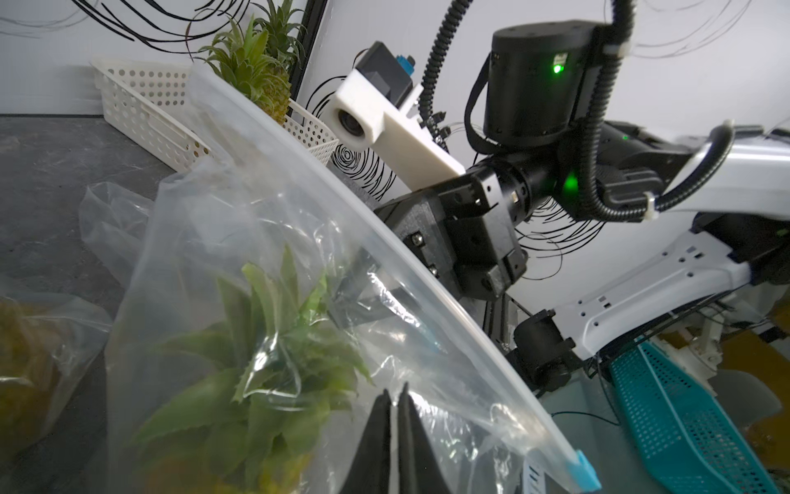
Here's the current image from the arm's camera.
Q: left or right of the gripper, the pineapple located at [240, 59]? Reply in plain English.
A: Relative to the gripper, the pineapple located at [240, 59] is on the left.
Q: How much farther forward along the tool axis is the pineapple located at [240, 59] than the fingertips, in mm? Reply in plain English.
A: In the gripper's forward direction, the gap from the tips to the pineapple located at [240, 59] measures 365 millimeters.
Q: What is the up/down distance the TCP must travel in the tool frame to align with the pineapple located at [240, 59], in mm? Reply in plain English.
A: The gripper's vertical error to the pineapple located at [240, 59], expressed in its own frame, is 134 millimeters up.
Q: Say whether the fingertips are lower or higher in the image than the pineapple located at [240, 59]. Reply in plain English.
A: The fingertips are lower in the image.
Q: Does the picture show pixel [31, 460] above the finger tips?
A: No.
